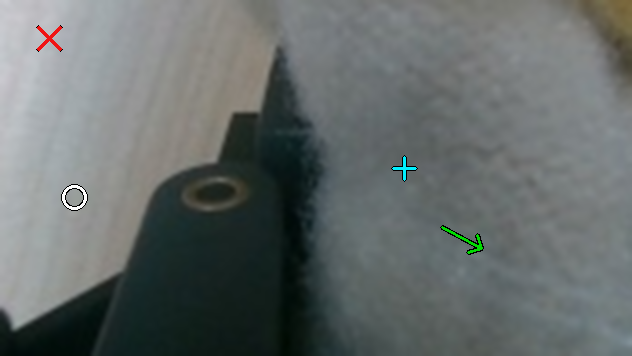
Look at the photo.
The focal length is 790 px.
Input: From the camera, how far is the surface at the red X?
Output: Approx. 18.2 centimeters.
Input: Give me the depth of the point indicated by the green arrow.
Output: Approx. 6.6 centimeters.
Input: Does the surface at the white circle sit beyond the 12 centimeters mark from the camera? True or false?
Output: True.
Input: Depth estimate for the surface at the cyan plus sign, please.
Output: Approx. 6.9 centimeters.
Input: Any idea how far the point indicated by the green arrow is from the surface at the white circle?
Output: Approx. 13.1 centimeters.
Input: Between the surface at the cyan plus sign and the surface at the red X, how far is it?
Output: Approx. 13.6 centimeters.
